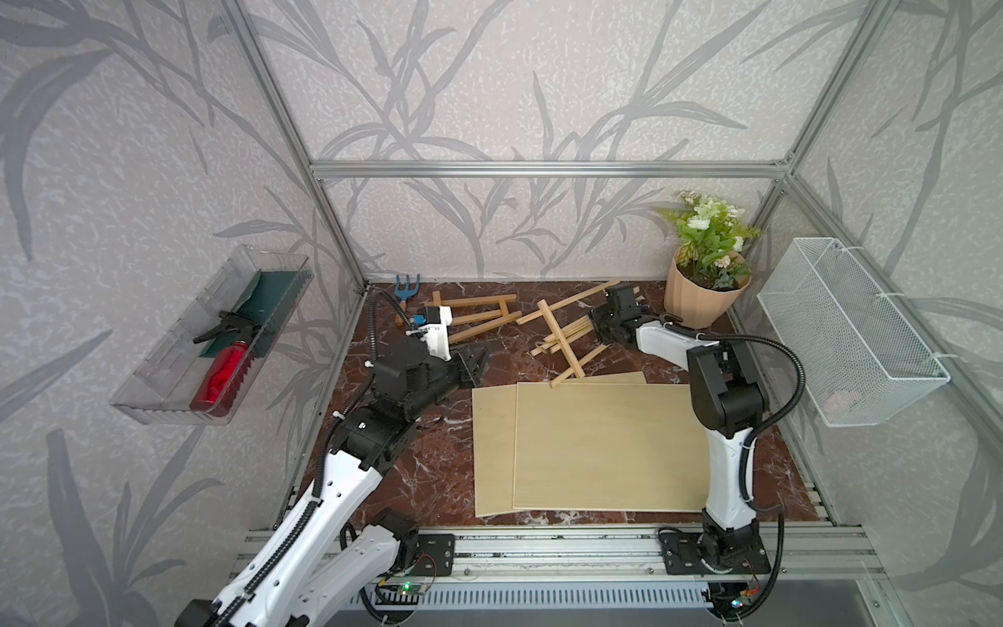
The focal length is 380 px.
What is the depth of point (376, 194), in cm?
103.2
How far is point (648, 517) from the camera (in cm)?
79.3
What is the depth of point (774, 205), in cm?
102.1
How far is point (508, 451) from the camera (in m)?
0.877
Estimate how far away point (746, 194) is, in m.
1.041
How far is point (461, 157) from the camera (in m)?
0.961
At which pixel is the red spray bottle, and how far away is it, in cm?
(223, 380), 58.5 cm
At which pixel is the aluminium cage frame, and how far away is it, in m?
(788, 181), 0.963 m
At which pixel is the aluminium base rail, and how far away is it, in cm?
(500, 569), 74.2 cm
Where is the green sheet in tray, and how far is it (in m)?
(266, 298), 0.780 m
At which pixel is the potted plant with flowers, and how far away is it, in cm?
(708, 272), 105.4 cm
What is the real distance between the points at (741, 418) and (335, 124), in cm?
101.9
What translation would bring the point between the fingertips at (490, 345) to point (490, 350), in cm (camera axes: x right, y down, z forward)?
0.0, 0.8, -1.3
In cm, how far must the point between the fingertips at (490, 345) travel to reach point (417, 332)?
14.6
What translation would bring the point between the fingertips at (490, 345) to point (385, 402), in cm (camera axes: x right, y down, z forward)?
-12.9, 6.6, -17.0
